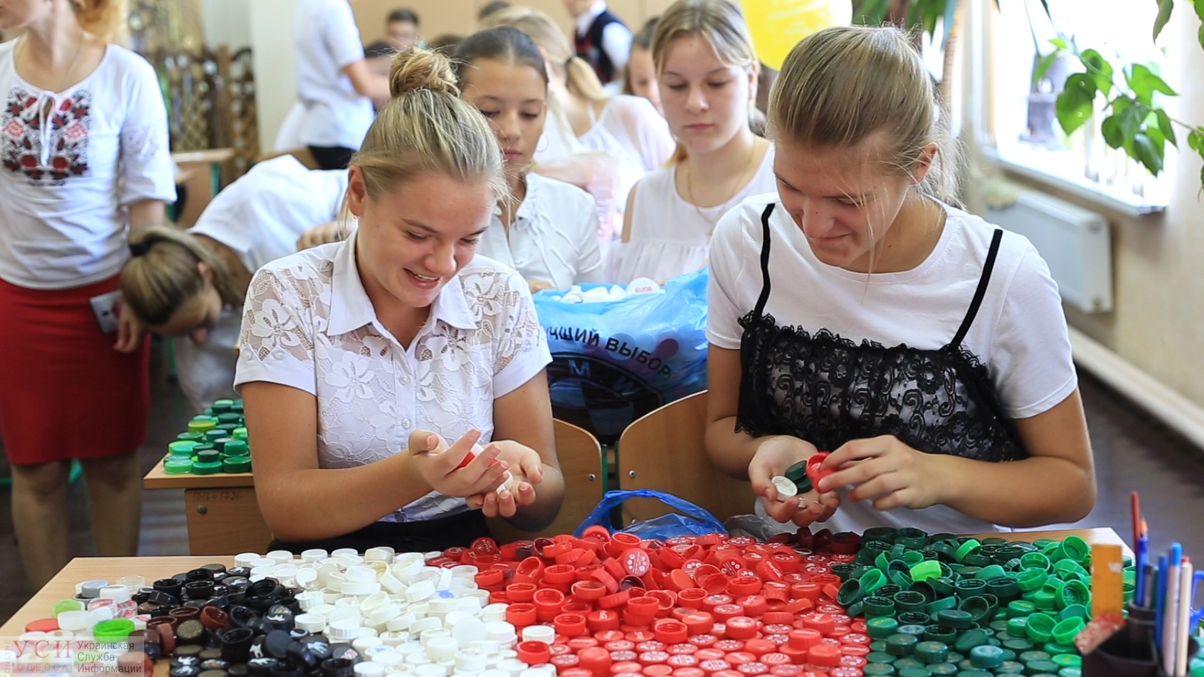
Who's farther from the camera here, the blue plastic bag at pixel x=625, y=353 or the colored pen at pixel x=1159, y=599?
Options: the colored pen | the blue plastic bag
the blue plastic bag
Who's farther from the camera here, the necklace at pixel x=727, y=201 or the girl in black lace top at pixel x=888, y=317?
Options: the girl in black lace top | the necklace
the necklace
I'm about to grab the white t-shirt at pixel x=905, y=316. How wide is it?
Options: 0.4 meters | 1.6 meters | 0.8 meters | 0.2 meters
0.4 meters
Can you estimate how wide the girl with hair bun at pixel x=401, y=347 actually is?
0.3 meters
